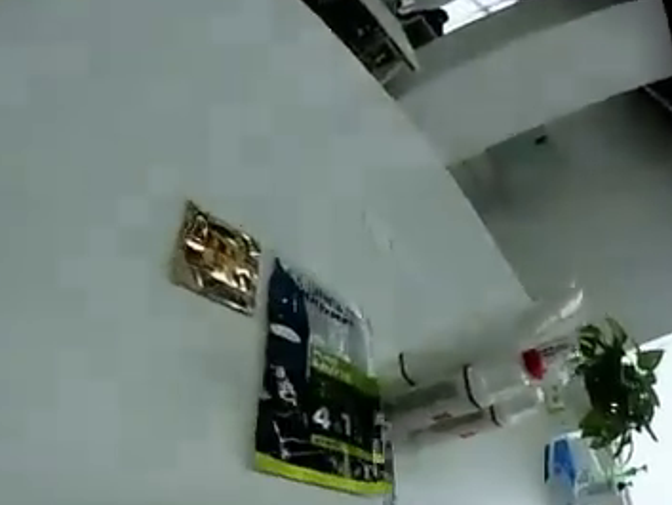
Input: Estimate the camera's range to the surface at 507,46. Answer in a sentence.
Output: Along the camera's viewing axis, the surface at 507,46 is 214.9 cm out.
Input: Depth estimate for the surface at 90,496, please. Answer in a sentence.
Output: The distance from the camera to the surface at 90,496 is 11.8 cm.
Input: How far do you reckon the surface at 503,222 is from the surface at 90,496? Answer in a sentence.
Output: In the real scene, the surface at 503,222 and the surface at 90,496 are separated by 331.3 cm, point to point.
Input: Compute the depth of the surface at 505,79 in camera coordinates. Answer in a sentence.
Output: Relative to the camera, the surface at 505,79 sits at a depth of 232.0 cm.
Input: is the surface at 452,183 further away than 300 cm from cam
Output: Nope
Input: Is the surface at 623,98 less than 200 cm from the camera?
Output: Nope
